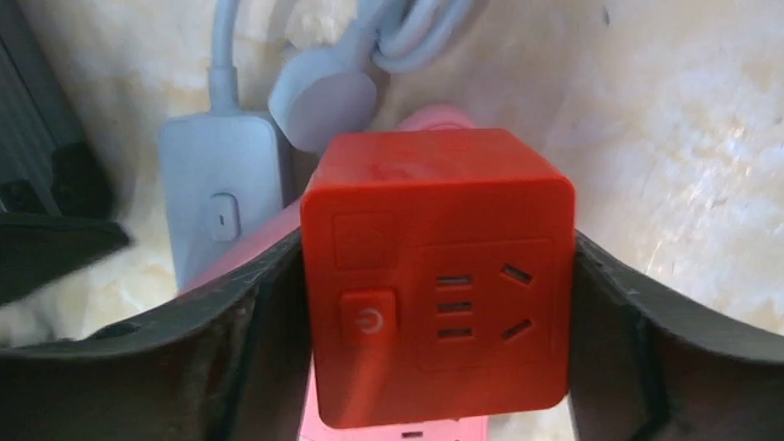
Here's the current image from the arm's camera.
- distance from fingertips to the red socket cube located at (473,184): 49 millimetres
